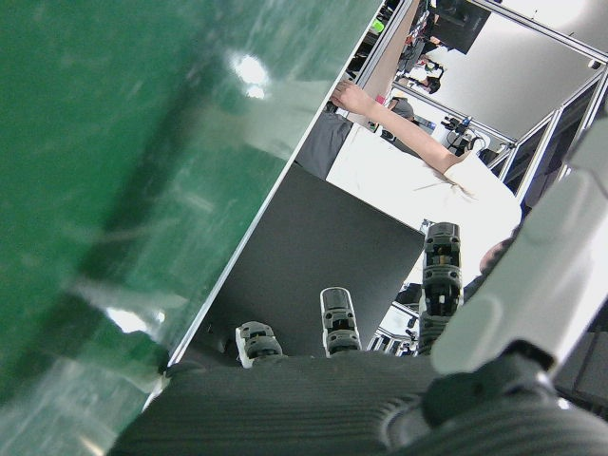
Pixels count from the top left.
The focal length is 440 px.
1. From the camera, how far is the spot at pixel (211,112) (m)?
Approximately 0.113 meters
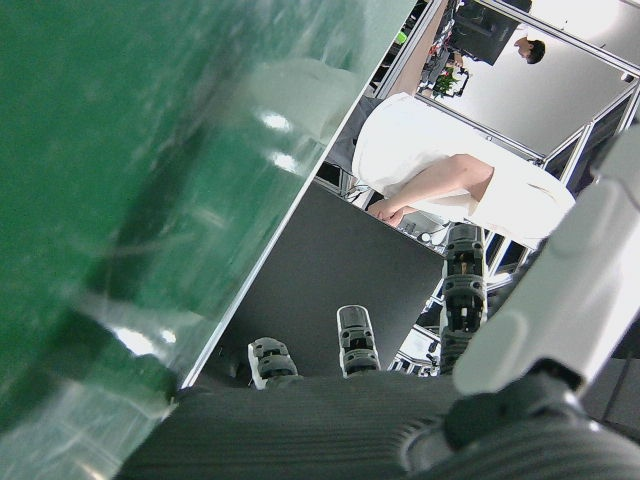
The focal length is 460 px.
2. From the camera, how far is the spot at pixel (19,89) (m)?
Approximately 0.051 meters
